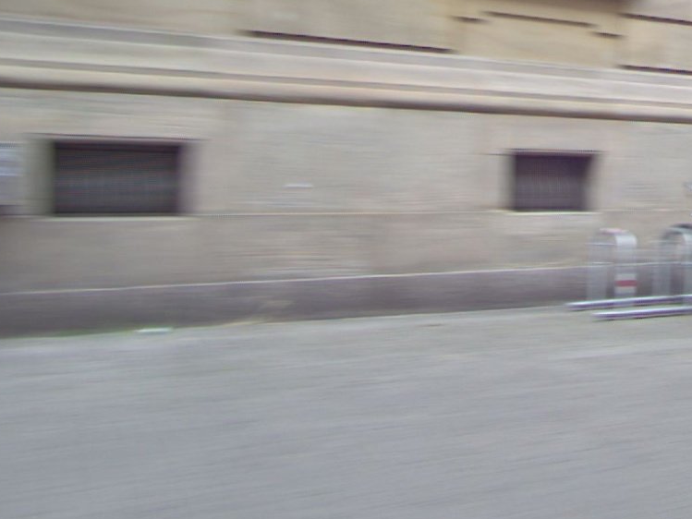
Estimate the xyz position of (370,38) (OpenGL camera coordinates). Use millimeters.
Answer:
(189, 1671, -7224)

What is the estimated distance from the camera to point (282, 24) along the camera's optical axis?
6.99 m

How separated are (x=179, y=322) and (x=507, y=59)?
3275 millimetres

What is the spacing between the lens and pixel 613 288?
25.1 ft

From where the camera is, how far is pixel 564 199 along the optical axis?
7918 millimetres

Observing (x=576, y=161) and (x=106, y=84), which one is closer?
(x=106, y=84)

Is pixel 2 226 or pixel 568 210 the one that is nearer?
pixel 2 226

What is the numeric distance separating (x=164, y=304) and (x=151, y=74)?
1501 millimetres

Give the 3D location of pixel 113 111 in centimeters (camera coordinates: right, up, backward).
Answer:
(-148, 95, -647)

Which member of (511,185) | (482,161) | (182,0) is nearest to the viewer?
(182,0)

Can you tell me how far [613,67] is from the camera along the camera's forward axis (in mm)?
7876

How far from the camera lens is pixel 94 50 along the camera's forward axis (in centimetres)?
651

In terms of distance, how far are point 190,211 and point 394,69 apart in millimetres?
1842

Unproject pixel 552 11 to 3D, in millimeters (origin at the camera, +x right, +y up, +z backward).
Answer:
(1775, 2085, -7702)

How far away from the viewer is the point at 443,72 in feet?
24.0

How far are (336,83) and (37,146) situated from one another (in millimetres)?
2005

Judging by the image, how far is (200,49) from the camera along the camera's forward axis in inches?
266

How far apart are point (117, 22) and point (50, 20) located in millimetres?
399

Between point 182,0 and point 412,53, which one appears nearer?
point 182,0

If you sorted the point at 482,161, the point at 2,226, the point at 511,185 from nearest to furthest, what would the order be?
the point at 2,226
the point at 482,161
the point at 511,185

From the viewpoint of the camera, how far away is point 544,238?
7587 millimetres

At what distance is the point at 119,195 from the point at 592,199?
374cm

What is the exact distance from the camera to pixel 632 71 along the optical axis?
7.94 meters
